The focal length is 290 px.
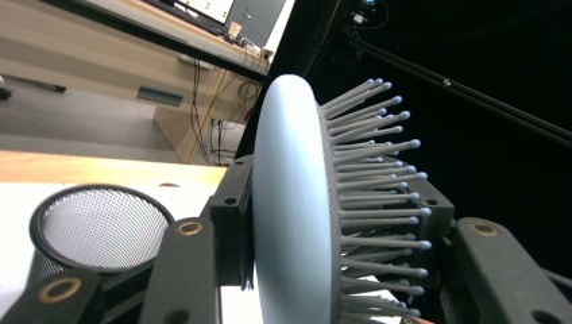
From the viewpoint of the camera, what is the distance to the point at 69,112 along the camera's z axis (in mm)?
1586

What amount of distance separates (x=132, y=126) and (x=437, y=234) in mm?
1996

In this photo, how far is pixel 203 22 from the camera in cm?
152.5

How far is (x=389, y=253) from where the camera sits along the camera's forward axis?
81 millimetres

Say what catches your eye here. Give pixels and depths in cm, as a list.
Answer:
- hairbrush (290, 203): 6.8 cm

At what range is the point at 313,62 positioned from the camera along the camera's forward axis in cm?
138.8

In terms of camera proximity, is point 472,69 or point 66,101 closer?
point 472,69

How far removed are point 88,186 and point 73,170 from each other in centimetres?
22.3

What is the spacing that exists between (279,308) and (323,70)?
1486 millimetres

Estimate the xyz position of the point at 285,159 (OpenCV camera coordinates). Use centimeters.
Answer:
(0.0, 0.0, 7.1)

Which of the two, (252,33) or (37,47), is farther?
(252,33)

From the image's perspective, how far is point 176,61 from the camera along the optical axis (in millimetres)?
1351

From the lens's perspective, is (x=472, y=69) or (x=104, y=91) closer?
(x=472, y=69)

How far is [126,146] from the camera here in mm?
1580

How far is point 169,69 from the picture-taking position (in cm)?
136.0

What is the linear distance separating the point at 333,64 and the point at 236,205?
4.853 feet

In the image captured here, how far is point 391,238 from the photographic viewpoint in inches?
3.21

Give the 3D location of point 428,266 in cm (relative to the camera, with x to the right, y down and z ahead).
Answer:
(4.0, 2.9, 8.1)
